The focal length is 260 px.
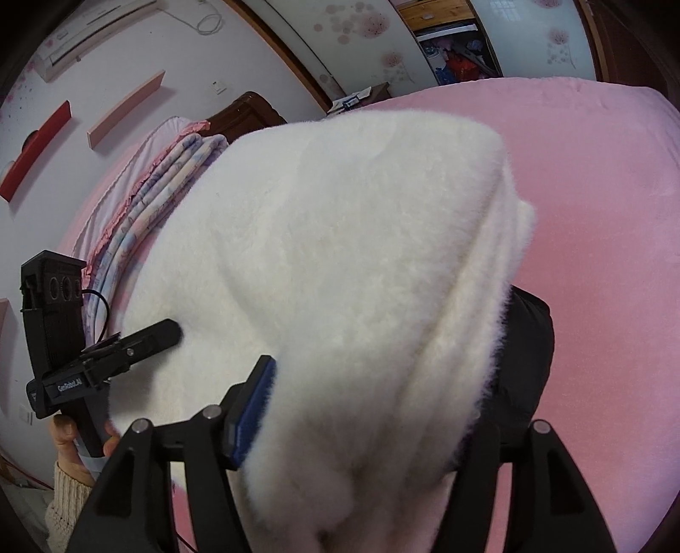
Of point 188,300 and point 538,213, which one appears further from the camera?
point 538,213

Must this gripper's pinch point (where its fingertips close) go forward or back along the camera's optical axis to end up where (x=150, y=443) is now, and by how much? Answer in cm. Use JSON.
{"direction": "back", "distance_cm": 7.9}

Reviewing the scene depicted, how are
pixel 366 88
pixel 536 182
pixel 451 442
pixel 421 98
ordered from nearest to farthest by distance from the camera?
pixel 451 442, pixel 536 182, pixel 421 98, pixel 366 88

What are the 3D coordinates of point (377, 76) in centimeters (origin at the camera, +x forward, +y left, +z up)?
(130.7, -24.2, 146.2)

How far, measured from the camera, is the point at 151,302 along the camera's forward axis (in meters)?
0.14

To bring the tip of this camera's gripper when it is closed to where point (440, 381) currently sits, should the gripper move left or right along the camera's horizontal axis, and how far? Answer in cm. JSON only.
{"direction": "right", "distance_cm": 2.7}

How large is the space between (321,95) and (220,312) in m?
2.15

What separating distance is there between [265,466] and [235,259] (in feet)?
0.32

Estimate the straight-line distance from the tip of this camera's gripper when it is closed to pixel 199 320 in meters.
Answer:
0.08

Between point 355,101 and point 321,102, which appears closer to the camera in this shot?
point 355,101

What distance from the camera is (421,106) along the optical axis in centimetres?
73.4

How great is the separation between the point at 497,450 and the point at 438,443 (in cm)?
1.8

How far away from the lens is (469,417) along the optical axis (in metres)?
0.06

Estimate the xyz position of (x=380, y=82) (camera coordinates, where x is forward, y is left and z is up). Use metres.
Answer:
(1.344, -0.265, 1.434)

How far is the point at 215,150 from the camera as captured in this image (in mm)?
494

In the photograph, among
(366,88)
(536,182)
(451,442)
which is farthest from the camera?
(366,88)

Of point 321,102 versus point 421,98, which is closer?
point 421,98

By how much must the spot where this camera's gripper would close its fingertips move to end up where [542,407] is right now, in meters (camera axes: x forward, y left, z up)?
(0.079, -0.229, -0.096)

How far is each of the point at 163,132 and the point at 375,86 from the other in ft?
4.88

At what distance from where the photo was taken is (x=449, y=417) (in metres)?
0.07

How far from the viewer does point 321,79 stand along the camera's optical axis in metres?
1.48

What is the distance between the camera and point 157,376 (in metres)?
0.12

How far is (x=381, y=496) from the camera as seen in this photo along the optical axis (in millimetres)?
63

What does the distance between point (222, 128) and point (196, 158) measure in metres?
0.88

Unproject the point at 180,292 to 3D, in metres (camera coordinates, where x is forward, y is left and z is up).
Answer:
(0.131, 0.094, -0.001)

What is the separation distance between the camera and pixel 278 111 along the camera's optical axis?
140.8cm

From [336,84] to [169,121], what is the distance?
160.4 cm
